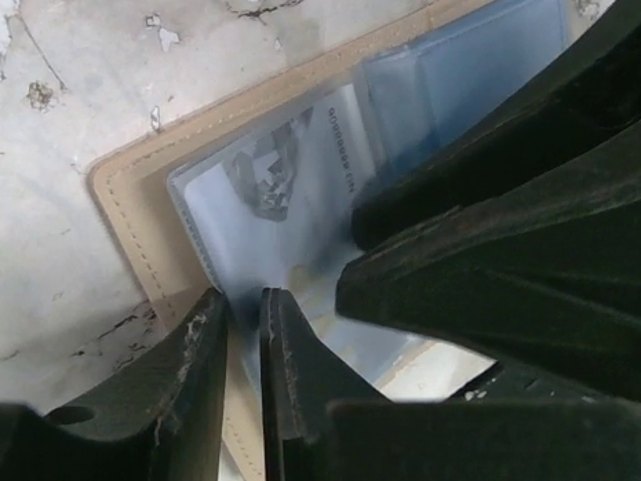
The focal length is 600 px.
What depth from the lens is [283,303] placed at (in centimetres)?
12.7

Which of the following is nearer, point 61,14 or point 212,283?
point 61,14

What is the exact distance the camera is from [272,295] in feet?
0.44

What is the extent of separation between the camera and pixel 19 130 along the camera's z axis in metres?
0.12

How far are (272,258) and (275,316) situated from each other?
38 mm

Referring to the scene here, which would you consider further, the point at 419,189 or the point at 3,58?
the point at 419,189

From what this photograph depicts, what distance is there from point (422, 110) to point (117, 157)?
8.1 cm

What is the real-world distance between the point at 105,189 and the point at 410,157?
84 mm

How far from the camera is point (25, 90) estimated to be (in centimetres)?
11.7

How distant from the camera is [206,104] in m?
0.14

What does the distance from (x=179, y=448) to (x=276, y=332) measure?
0.05 meters

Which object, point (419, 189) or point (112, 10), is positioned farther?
point (419, 189)

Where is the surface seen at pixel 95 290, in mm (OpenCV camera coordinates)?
(-53, 12, 136)

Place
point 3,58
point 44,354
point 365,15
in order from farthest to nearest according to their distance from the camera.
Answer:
1. point 365,15
2. point 44,354
3. point 3,58

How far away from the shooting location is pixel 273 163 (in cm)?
14.9

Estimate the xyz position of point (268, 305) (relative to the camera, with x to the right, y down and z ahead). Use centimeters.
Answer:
(-1.2, 1.4, 12.9)

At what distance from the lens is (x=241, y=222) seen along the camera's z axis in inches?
5.74

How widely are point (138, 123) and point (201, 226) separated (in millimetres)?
28

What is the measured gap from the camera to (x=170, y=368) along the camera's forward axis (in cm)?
9.1

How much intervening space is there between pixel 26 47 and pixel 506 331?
4.73 inches

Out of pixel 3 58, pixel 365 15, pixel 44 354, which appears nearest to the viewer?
pixel 3 58

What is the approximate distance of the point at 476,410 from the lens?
0.114 ft

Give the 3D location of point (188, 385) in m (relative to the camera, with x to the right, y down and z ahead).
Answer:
(-0.019, 0.021, 0.084)
